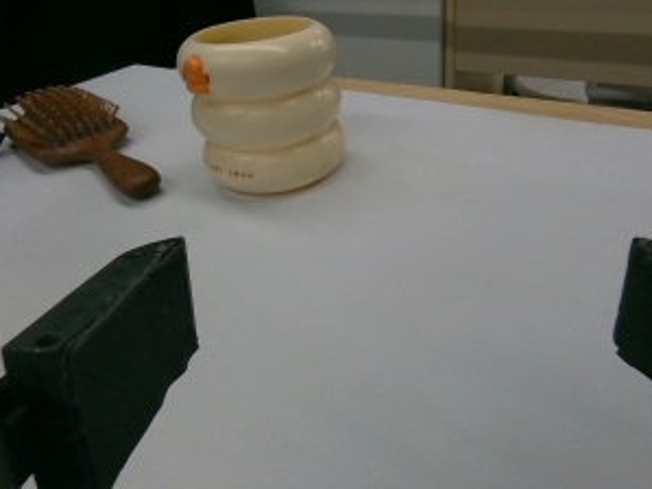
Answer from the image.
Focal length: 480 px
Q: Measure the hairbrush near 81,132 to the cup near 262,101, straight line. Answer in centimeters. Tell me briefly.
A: Looks like 20.7 centimetres.
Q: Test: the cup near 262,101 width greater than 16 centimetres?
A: nope
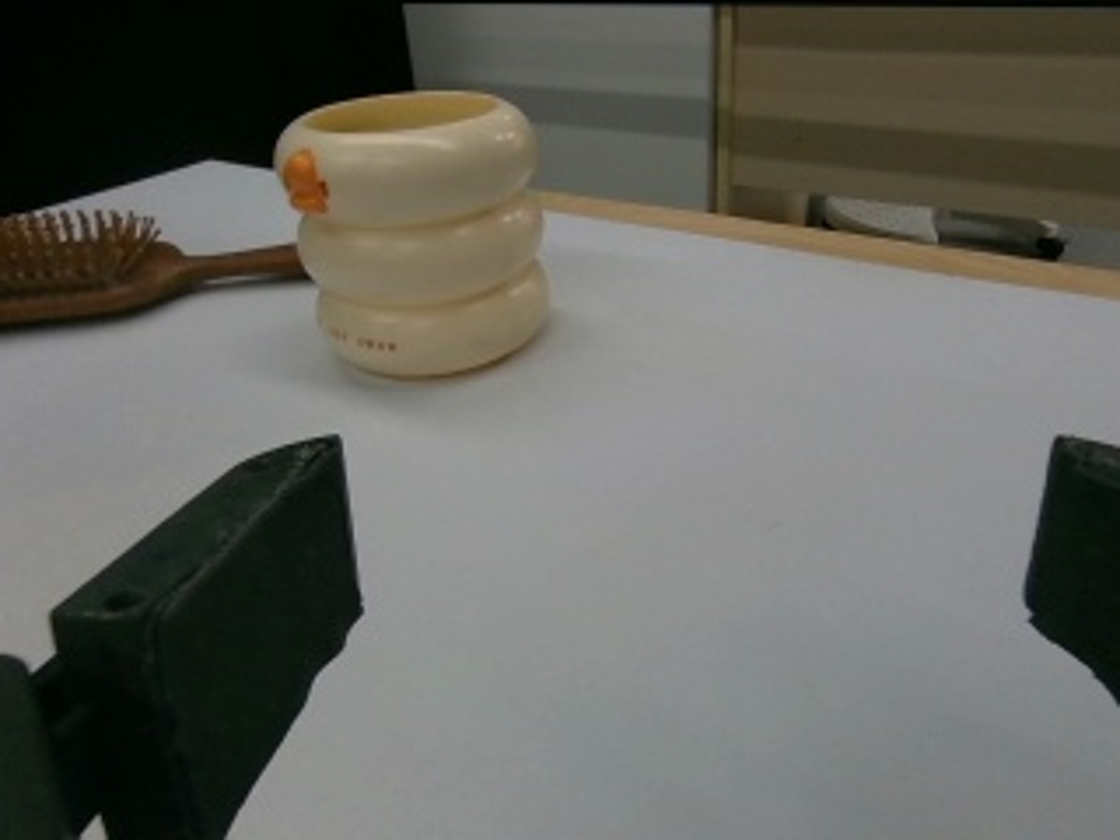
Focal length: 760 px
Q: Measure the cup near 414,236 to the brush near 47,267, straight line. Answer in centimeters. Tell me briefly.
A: Looks like 23.4 centimetres.
